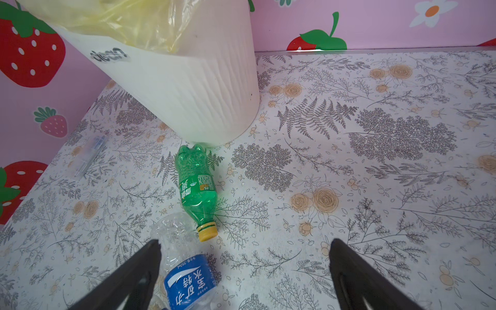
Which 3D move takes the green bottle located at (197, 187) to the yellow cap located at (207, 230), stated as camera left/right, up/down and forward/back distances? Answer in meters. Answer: 0.021 m to the right, then 0.059 m down, then 0.016 m back
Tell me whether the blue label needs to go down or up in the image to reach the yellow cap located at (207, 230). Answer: up
